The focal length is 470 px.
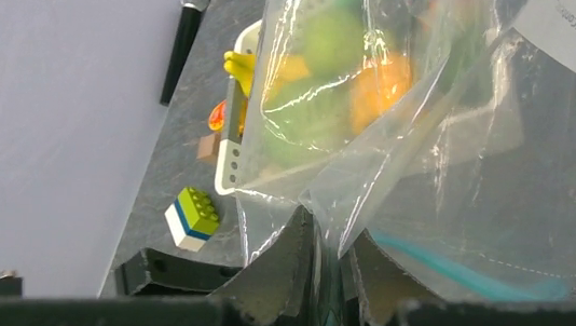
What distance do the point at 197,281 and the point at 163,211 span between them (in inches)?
19.28

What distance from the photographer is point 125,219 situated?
832 mm

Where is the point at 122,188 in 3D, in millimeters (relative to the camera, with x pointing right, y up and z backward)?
(-281, -44, -829)

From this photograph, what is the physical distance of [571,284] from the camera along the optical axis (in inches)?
11.56

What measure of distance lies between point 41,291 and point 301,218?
74.7 cm

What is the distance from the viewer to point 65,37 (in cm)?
75.9

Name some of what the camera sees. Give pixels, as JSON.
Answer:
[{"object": "zip-top bag", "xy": [481, 119]}]

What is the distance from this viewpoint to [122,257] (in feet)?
2.35

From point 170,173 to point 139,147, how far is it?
0.17 metres

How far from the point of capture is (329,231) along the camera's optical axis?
12.0 centimetres

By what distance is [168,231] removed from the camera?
659 mm

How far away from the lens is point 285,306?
7.5 cm

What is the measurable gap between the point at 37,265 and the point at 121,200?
0.516ft

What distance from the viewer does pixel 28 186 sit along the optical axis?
2.393 feet

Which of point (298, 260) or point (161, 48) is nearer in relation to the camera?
point (298, 260)

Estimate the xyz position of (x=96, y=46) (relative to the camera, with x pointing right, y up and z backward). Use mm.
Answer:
(-310, 190, -792)

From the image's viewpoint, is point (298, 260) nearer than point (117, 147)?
Yes

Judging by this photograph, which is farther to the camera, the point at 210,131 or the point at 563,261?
the point at 210,131
